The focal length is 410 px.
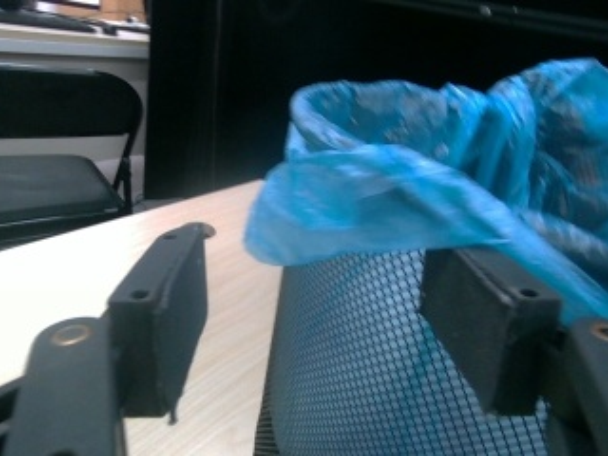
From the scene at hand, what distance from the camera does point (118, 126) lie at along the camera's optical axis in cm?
99.4

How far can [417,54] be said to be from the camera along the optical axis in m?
1.287

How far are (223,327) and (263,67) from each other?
141.8cm

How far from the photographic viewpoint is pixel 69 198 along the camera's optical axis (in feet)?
3.370

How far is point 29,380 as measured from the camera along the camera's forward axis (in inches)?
2.19

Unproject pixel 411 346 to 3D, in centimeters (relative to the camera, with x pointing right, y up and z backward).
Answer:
(3.6, -4.0, -14.1)

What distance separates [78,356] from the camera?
0.061 metres

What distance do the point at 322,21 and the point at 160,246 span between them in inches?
60.43

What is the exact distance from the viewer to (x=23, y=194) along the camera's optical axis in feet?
3.255

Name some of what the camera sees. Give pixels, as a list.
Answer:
- mesh wall [348,361]

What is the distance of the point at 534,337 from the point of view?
0.071 meters

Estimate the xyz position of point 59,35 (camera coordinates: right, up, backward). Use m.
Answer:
(-0.848, 0.670, -1.366)

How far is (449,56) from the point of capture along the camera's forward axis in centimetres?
123.7

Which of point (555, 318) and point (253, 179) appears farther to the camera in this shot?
point (253, 179)

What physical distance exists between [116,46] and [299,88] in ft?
2.366

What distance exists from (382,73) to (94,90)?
89.7 centimetres

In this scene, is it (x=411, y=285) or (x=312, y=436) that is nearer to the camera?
(x=411, y=285)

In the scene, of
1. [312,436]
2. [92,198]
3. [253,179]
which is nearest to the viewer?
[312,436]
